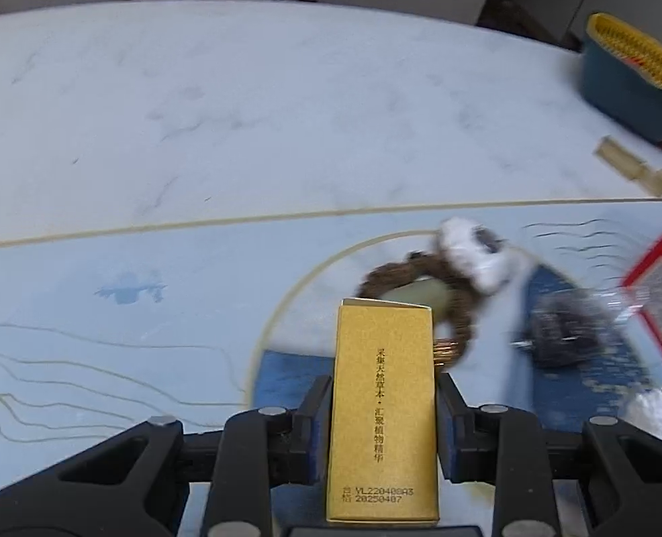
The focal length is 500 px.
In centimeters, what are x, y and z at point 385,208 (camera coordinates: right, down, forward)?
(3.4, -3.8, 32.1)

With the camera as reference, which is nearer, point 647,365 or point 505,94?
point 647,365

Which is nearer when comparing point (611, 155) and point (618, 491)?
point (618, 491)

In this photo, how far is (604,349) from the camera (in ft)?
0.92

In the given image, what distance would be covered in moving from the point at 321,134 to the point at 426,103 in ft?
0.37

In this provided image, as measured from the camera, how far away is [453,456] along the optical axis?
10.0 cm

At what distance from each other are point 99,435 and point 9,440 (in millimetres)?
47

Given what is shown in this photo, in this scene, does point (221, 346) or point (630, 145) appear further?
point (630, 145)

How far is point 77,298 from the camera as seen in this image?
239 mm

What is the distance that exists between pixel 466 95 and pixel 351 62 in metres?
0.11

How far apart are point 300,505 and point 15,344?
160 millimetres

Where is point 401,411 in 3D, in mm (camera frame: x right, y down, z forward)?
(19, 39, 133)

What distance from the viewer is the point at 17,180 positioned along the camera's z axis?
0.910 feet

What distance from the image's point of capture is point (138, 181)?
0.29 m

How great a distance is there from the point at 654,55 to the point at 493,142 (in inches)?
13.63

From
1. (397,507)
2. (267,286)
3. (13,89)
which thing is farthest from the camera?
(13,89)

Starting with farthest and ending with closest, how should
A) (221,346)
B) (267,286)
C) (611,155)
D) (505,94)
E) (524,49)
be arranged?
1. (524,49)
2. (505,94)
3. (611,155)
4. (267,286)
5. (221,346)

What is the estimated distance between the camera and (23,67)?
34.7 centimetres

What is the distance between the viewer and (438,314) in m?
0.25

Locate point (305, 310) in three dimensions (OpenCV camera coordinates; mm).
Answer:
(-13, 22, 263)

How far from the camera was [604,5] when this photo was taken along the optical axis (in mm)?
2038

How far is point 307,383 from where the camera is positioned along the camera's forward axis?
0.24 metres

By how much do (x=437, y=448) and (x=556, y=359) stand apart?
0.16 meters
